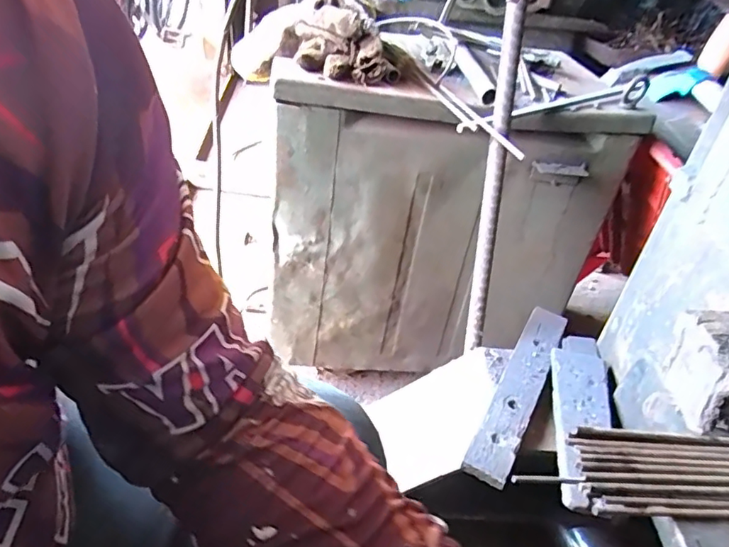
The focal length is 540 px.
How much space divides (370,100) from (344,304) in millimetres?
313

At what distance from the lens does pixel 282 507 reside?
276mm

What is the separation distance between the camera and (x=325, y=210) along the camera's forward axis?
73.7 centimetres

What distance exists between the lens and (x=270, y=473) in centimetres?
28.2

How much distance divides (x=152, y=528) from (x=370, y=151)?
48.7 cm

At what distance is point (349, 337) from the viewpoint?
0.89m

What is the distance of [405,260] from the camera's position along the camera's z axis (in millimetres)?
790

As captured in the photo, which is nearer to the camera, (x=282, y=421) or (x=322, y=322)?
(x=282, y=421)

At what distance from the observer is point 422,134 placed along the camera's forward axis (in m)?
0.67

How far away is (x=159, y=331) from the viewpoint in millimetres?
238

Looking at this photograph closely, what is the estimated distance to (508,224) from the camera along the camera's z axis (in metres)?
0.84

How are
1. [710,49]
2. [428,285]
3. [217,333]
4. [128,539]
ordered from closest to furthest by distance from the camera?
[217,333] → [128,539] → [428,285] → [710,49]

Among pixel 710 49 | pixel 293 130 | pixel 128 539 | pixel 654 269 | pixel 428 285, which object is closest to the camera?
pixel 128 539

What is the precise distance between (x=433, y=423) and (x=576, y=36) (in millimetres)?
1916

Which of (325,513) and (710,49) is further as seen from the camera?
(710,49)

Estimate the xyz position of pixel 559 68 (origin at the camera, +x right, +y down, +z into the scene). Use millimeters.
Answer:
(306, -321, 837)

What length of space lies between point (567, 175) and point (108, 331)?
0.65 m

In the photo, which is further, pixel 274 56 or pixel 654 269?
pixel 274 56

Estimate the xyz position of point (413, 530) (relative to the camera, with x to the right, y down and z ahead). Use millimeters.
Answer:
(26, 137, 284)

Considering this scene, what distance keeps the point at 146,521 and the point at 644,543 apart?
0.59 meters

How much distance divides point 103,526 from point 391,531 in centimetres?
21.4

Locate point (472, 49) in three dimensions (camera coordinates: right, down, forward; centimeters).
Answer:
(16.8, -34.8, 83.3)

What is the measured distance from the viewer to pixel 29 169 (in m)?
0.18
